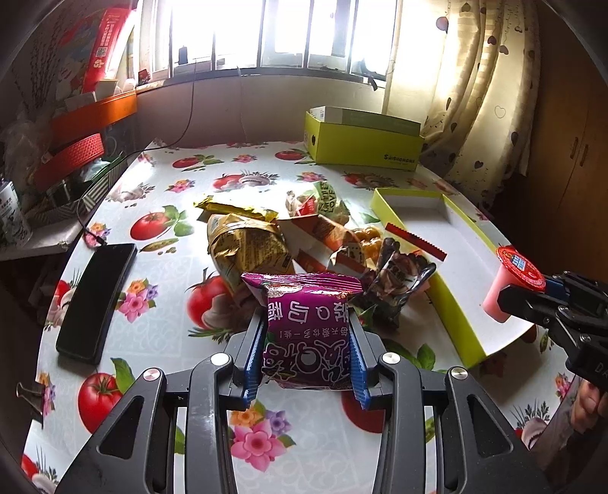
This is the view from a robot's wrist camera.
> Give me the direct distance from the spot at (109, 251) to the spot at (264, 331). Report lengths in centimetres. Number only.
27.0
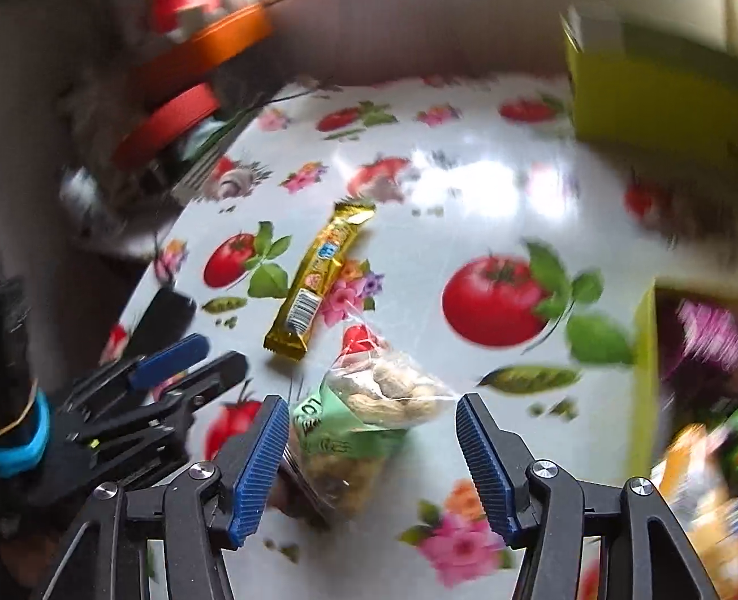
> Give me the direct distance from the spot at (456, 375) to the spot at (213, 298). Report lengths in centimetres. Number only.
22.2
